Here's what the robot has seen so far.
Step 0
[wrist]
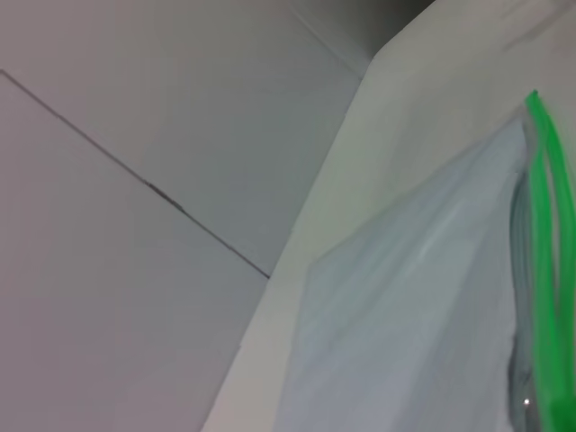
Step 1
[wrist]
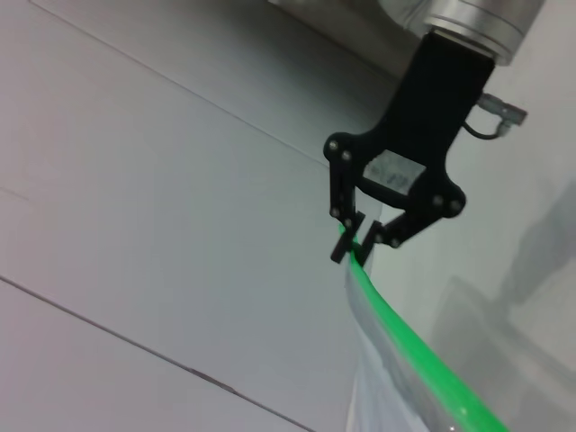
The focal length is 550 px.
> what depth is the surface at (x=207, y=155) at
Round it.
Estimated at 0.70 meters.
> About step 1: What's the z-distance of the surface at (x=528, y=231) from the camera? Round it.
0.40 meters from the camera.
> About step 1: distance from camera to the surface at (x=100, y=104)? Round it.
It's 0.68 meters away.
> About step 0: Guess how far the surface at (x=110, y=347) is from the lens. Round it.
Estimated at 0.47 meters.
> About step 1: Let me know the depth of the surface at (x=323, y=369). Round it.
Approximately 0.56 meters.
